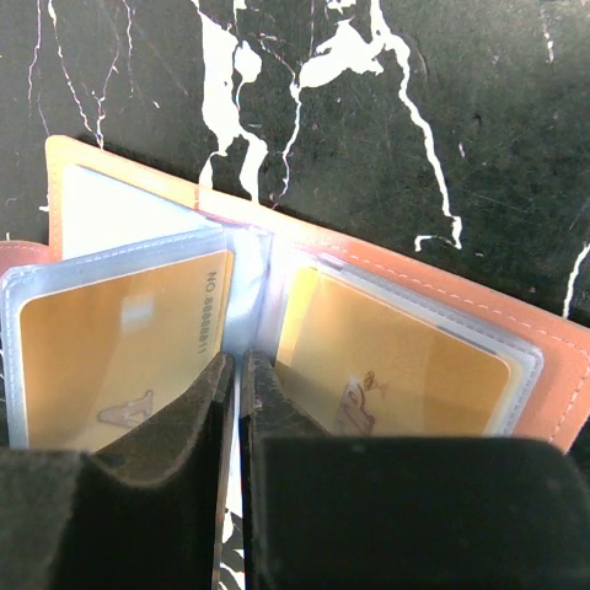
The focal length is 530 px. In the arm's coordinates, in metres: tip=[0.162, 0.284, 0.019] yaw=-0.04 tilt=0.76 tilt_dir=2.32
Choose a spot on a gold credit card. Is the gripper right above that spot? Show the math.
Gold credit card: pixel (119, 334)
Where the gripper would land: (250, 353)
Offset right in the image ≈ -0.009 m
Offset up in the image ≈ 0.020 m
Image right, in the arm's axes = (cos(yaw), sin(yaw)) = (cos(-0.04), sin(-0.04)) = (0.999, -0.040)
Image up, in the arm's axes = (-sin(yaw), cos(yaw)) = (0.040, 0.999)
Move = offset right · image right + offset up · image up = -0.009 · (0.999, -0.040) + 0.020 · (0.040, 0.999) = (-0.008, 0.020) m
Target = tip + move = (0.162, 0.284) + (-0.008, 0.020) = (0.154, 0.304) m
Distance to move = √((-0.008)² + 0.020²) = 0.022 m
Lined up (within 0.02 m)? 0.022 ≥ 0.02, so no
